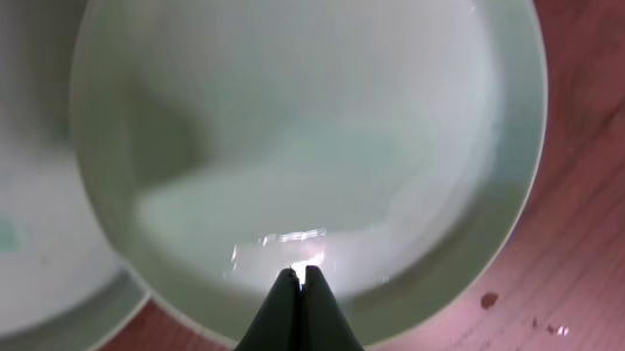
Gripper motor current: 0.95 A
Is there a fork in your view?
No, I don't see a fork.

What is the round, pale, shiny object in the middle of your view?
It looks like a plate or a shallow dish.

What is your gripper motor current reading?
0.95 A

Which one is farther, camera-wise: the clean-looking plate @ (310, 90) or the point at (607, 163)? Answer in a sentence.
My answer is the point at (607, 163).

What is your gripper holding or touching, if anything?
I can't see anything held in my gripper, though its tips are in front of the round pale dish and I can't tell if they touch it.

